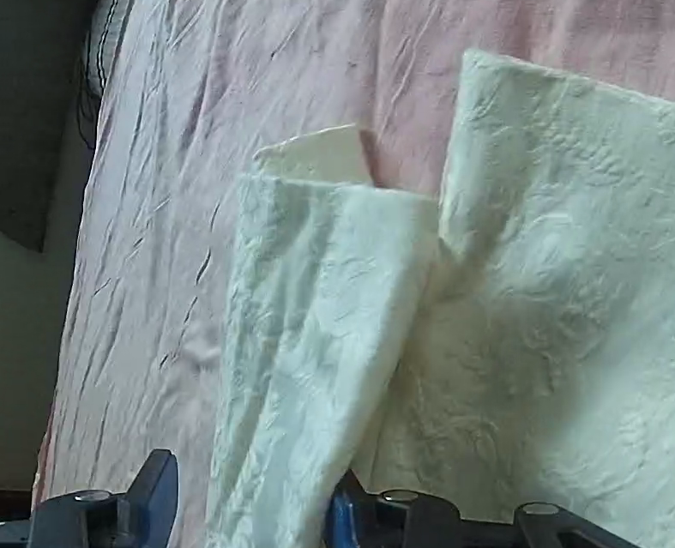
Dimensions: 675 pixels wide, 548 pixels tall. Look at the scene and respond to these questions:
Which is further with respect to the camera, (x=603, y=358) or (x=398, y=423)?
(x=398, y=423)

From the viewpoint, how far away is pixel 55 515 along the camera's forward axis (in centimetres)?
8.5

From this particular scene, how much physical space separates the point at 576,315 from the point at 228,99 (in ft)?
0.674

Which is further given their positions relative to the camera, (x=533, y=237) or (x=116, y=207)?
(x=116, y=207)

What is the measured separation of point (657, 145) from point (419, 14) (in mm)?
81

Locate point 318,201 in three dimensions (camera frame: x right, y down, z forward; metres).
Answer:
(-0.004, -0.016, 0.139)

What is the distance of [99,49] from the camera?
0.921 metres

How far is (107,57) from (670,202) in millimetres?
905

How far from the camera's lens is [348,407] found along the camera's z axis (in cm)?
12.1

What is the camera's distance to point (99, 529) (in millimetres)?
89

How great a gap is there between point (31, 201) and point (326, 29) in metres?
1.183

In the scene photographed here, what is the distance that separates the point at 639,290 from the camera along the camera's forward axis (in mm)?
99

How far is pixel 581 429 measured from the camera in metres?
0.106

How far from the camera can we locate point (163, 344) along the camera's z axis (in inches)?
12.86

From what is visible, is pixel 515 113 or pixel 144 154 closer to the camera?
pixel 515 113

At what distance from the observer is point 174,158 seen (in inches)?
13.46

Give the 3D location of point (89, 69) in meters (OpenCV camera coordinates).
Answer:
(-0.416, -0.362, 1.013)

